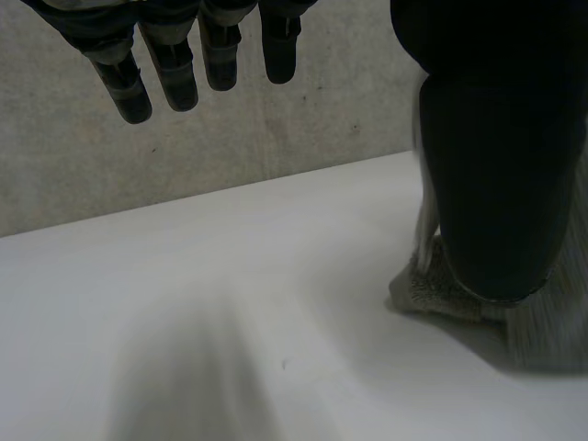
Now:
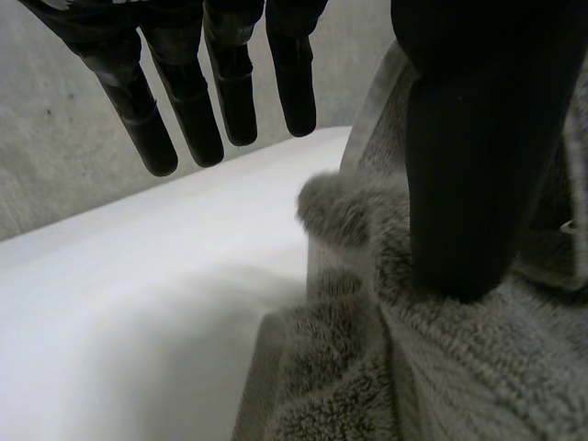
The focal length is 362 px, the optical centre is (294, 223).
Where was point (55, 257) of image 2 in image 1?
[308, 200]
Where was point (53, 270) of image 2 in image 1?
[313, 208]
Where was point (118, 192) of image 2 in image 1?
[331, 161]
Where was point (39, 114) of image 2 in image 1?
[298, 99]
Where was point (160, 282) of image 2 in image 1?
[394, 229]
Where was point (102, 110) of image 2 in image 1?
[336, 100]
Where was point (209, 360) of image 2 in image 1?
hidden
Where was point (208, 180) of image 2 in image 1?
[400, 164]
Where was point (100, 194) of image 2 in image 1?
[320, 160]
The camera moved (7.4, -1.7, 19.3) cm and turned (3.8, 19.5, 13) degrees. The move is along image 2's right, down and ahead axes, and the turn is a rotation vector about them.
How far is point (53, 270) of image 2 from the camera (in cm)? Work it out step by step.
Same point in image 1: (313, 208)
Lens distortion: small
With the camera's turn undone = (313, 208) rotated by (-3.8, -19.5, -13) degrees = (187, 242)
Shift in x = 187 - 53 = 134 px
Pixels from centre = 187 - 294 = -107 px
Depth = (focal length * move right - pixels from centre * move ahead) / shift = (362 * 7.4 - (-107) * 19.3) / 134 = (2678.8 - (-2065.1)) / 134 = 4743.9 / 134 = 35.4 cm
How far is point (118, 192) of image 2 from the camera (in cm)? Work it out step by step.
Same point in image 1: (331, 161)
Lens distortion: small
With the camera's turn undone = (331, 161) rotated by (-3.8, -19.5, -13) degrees = (195, 191)
Shift in x = 195 - 118 = 77 px
Pixels from centre = 195 - 294 = -99 px
Depth = (focal length * move right - pixels from centre * move ahead) / shift = (362 * 7.4 - (-99) * 19.3) / 77 = (2678.8 - (-1910.7)) / 77 = 4589.5 / 77 = 59.6 cm
